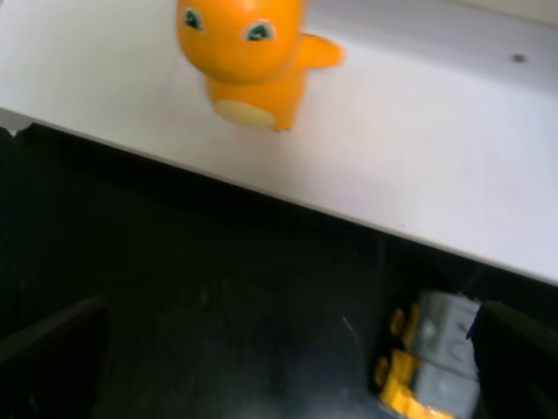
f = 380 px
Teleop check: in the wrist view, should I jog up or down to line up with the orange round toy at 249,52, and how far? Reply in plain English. Moving 6.2 cm up aligns it.
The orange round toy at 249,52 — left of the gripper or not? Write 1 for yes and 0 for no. 1
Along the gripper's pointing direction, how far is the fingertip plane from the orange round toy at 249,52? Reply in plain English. Estimated 12.3 cm.
